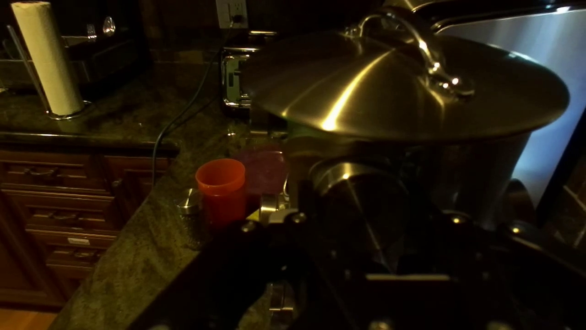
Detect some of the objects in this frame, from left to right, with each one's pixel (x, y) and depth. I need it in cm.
- paper towel holder: [31, 71]; 92.0 cm
- paper towel roll: [36, 21]; 82.6 cm
- metal spoon: [109, 28]; 113.1 cm
- glass shaker: [189, 205]; 48.7 cm
- red plastic cup: [221, 182]; 54.0 cm
- metal pot lid: [431, 87]; 16.2 cm

